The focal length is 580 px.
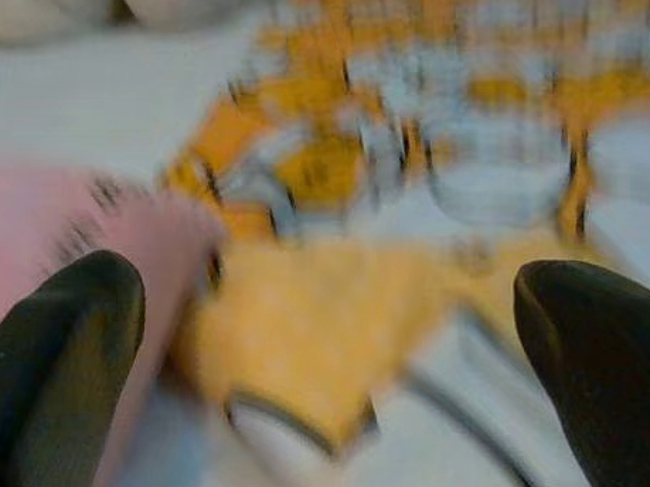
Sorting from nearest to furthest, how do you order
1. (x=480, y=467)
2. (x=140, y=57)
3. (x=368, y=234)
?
(x=480, y=467) → (x=368, y=234) → (x=140, y=57)

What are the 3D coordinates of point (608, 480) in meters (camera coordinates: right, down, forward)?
(0.039, 0.033, 0.083)

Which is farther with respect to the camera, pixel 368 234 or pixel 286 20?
pixel 286 20

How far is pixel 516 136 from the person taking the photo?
1.872 ft

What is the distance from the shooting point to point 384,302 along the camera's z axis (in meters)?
0.308

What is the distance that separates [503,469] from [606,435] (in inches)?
5.62

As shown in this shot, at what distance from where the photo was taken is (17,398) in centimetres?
6.0

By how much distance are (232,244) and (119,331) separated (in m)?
0.290

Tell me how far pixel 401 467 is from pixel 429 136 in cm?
41.1

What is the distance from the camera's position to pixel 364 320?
0.980 feet

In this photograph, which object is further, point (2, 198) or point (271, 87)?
point (271, 87)

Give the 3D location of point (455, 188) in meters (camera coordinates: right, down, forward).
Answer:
(0.108, -0.046, 0.485)

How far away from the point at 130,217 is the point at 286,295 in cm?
9.6

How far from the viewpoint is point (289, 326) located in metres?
0.304

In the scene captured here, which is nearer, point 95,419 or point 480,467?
point 95,419

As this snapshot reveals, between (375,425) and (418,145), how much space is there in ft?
1.213

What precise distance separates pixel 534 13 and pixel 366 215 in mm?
707

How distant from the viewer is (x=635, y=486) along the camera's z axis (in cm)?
7.7

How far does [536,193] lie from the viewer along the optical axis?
0.478m

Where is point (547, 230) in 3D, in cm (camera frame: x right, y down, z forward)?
(16.2, -1.0, 43.2)

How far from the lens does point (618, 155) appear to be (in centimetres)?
53.3

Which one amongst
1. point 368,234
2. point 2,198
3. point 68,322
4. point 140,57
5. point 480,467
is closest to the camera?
point 68,322

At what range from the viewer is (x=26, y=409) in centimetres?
6.0
